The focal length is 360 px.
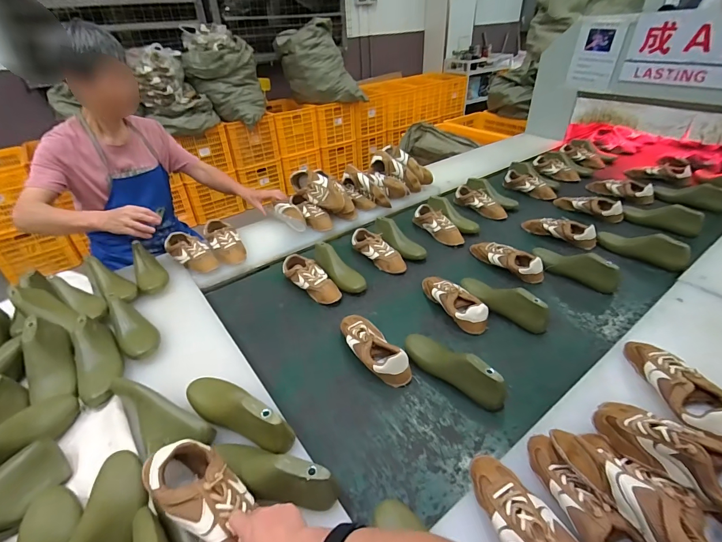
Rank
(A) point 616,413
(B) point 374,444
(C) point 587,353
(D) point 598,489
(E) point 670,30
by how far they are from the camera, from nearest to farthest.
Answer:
(D) point 598,489
(A) point 616,413
(B) point 374,444
(C) point 587,353
(E) point 670,30

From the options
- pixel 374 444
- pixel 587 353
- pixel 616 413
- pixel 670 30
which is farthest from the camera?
pixel 670 30

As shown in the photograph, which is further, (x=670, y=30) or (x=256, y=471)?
(x=670, y=30)

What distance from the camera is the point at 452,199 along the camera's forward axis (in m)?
1.50

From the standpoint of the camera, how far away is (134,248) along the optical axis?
1063 millimetres

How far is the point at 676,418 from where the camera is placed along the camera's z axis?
0.62m

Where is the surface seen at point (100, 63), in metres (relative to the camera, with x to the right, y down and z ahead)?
(-0.721, -0.573, 1.002)

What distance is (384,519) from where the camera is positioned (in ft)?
1.68

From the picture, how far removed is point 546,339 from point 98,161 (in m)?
1.43

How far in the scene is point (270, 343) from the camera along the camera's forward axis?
887 mm

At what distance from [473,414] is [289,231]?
2.768ft

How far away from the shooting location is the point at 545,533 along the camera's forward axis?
463 millimetres

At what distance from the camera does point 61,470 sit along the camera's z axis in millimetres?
600

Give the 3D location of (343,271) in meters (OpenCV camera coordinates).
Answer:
(-0.052, 0.001, 1.067)

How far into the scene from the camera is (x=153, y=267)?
1.06m

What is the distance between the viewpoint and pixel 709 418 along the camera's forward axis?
1.913 ft

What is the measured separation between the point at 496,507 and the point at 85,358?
2.697 ft

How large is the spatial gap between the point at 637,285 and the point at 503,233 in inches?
17.58

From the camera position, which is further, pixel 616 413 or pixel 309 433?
pixel 309 433

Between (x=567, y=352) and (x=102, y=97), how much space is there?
4.710ft

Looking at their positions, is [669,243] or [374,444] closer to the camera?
[374,444]

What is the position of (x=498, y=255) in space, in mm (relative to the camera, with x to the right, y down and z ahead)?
(413, -48, 1088)

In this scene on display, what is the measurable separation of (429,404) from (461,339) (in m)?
0.21
